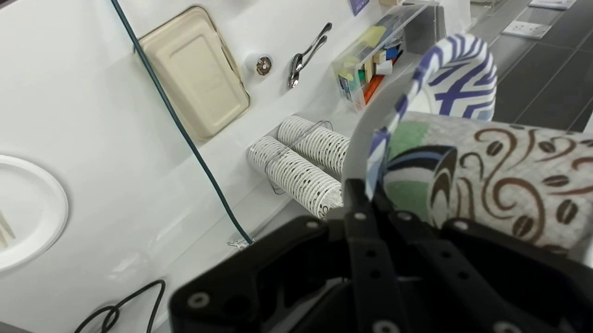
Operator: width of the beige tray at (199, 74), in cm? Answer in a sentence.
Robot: The breadth of the beige tray at (199, 74) is about 14.1 centimeters.
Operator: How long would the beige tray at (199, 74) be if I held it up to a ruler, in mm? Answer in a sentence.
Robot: Based on the photo, the length of the beige tray at (199, 74) is estimated at 216 millimeters.
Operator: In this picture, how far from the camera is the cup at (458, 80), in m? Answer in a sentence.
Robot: Relative to the camera, the cup at (458, 80) sits at a depth of 0.212 meters.
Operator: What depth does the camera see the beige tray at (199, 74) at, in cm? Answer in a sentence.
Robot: The beige tray at (199, 74) lies at roughly 61.6 centimeters from the camera.
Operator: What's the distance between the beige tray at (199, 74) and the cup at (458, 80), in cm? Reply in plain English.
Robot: Straight-line distance, the beige tray at (199, 74) to the cup at (458, 80): 50.4 centimeters.
